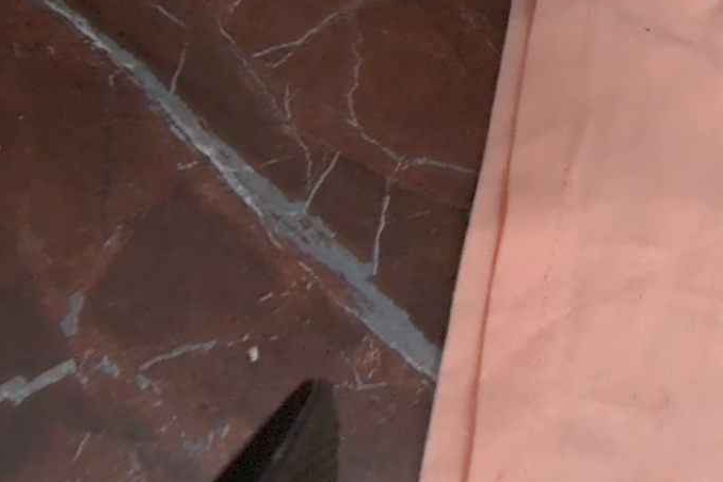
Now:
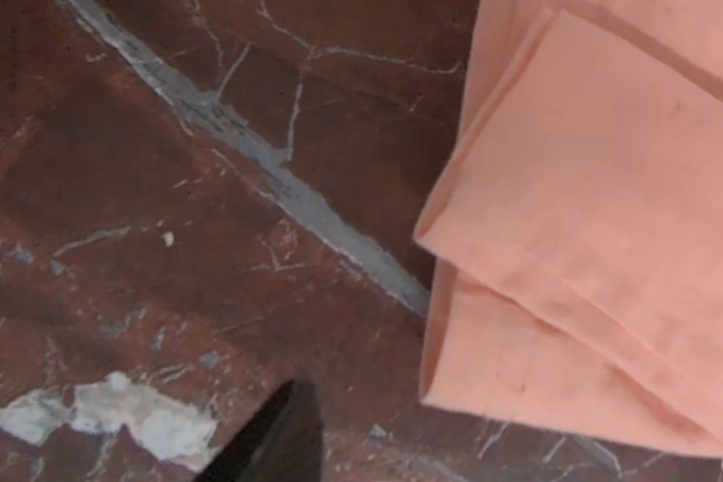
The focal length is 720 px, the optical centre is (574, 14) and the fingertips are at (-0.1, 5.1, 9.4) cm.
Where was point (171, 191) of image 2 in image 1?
[257, 304]
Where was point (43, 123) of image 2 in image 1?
[133, 232]
